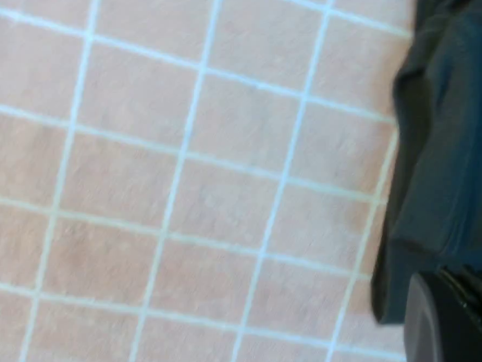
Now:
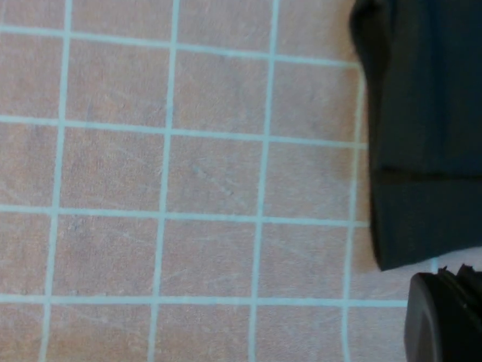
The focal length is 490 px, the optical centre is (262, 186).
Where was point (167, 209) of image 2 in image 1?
[170, 228]
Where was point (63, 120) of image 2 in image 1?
[74, 123]
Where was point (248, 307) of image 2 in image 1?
[234, 333]
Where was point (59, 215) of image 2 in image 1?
[57, 217]
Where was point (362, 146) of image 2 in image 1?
[381, 202]
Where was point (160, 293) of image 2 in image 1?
[149, 305]
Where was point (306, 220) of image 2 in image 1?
[307, 263]
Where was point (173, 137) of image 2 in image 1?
[186, 160]
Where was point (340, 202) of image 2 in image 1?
[346, 252]
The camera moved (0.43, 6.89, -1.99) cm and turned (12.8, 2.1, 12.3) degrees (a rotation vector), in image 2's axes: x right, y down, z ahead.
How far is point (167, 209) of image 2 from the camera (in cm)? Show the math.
In image 1: (170, 228)
Lens distortion: small
Without the rotation = (170, 228) rotated by (-12.8, -2.1, -12.3) degrees = (170, 365)
Disparity in y = 365 − 209 = 156 px
Pixels from centre = 365 − 186 = 179 px
Depth = (focal length × move down − pixels from centre × move ahead) ÷ disparity = (490 × 6.89 − 179 × (-1.99)) ÷ 156 = (3376.1 − (-356.21)) ÷ 156 = 3732.31 ÷ 156 = 23.9 cm
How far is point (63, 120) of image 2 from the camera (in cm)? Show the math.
In image 1: (74, 123)
Lens distortion: small
Without the rotation = (74, 123) rotated by (-12.8, -2.1, -12.3) degrees = (55, 276)
Disparity in y = 276 − 120 = 156 px
Pixels from centre = 276 − 186 = 90 px
Depth = (focal length × move down − pixels from centre × move ahead) ÷ disparity = (490 × 6.89 − 90 × (-1.99)) ÷ 156 = (3376.1 − (-179.1)) ÷ 156 = 3555.2 ÷ 156 = 22.8 cm
